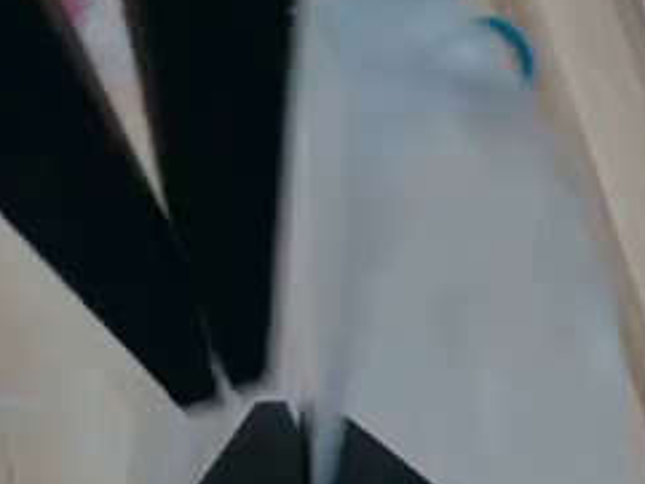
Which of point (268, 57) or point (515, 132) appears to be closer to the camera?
point (268, 57)

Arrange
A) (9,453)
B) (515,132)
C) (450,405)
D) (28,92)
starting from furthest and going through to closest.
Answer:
(515,132) → (450,405) → (9,453) → (28,92)

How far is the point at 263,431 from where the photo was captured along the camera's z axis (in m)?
0.090

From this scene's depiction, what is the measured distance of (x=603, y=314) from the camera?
0.287m

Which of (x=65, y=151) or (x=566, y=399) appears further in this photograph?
(x=566, y=399)

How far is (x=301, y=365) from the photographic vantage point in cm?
24.5

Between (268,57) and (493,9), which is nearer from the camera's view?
(268,57)

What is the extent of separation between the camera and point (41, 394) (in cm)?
21.7

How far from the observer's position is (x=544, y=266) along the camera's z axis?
0.933 ft

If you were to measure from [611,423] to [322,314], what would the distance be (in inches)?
3.89

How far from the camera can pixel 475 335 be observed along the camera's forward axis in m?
0.268

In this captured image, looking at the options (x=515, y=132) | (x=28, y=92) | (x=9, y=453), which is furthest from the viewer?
(x=515, y=132)

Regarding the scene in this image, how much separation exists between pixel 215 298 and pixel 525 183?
0.228m

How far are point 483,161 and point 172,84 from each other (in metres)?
0.231

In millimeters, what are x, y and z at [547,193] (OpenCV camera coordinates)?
(72, -15, 293)

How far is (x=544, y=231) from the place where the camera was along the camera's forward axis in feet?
0.945

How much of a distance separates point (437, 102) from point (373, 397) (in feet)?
0.324

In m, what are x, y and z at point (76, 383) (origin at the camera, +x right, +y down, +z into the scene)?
(-0.065, 0.037, 0.221)

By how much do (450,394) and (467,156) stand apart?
0.077 metres

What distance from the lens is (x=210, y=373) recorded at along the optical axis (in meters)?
0.082

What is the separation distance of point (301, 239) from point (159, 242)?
0.184 metres

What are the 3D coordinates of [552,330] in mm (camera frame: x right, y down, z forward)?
(71, 28, 279)

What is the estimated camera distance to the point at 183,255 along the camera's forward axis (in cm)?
7.4
